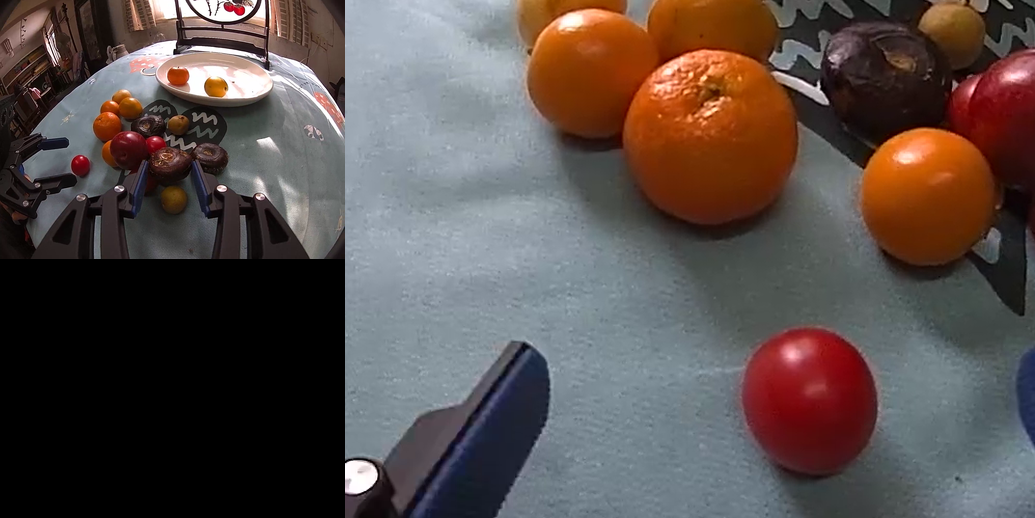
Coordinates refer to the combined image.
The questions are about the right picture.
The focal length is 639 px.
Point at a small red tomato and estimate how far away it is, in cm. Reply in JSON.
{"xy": [809, 398], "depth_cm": 11.7}
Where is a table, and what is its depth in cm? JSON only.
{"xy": [366, 237], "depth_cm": 14.9}
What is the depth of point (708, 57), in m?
0.161
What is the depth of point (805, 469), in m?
0.120
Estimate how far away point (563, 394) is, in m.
0.132
